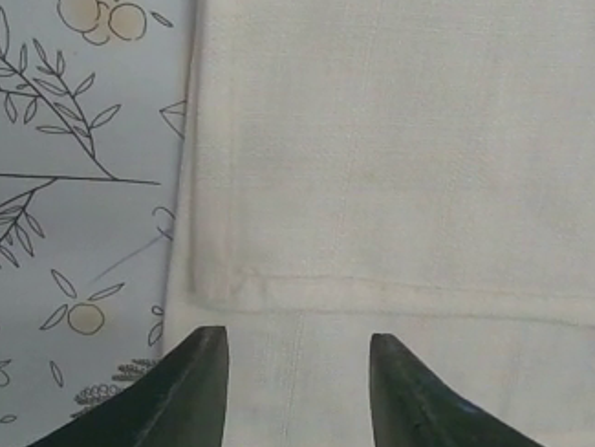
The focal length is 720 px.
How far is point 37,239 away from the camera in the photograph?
17.6 centimetres

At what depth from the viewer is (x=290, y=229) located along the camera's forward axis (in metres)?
0.190

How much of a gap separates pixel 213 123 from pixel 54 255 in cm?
5.2

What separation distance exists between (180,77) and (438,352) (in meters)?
0.112

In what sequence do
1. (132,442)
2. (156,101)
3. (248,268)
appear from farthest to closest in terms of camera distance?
(248,268), (156,101), (132,442)

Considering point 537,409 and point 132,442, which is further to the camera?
point 537,409

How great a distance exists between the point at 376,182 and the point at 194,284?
0.055 m

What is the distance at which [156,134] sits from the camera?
0.173m

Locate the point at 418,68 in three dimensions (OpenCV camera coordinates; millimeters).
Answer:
(30, -39, 182)

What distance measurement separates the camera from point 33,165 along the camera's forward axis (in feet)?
0.555

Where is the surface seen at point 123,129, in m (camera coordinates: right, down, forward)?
(-0.041, -0.022, 0.171)

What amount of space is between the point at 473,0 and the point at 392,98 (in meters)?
0.030

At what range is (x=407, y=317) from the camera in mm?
209

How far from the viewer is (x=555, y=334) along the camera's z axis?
0.225 metres

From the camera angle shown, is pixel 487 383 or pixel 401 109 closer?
pixel 401 109

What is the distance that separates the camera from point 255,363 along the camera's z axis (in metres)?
0.203

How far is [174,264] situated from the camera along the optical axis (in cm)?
18.7

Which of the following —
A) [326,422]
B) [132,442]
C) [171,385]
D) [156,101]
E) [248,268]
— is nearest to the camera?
[132,442]

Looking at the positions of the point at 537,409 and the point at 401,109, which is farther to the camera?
the point at 537,409

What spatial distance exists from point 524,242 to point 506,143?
32 mm

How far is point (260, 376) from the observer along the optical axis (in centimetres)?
20.5

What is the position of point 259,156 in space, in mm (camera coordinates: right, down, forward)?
(-10, -17, 181)
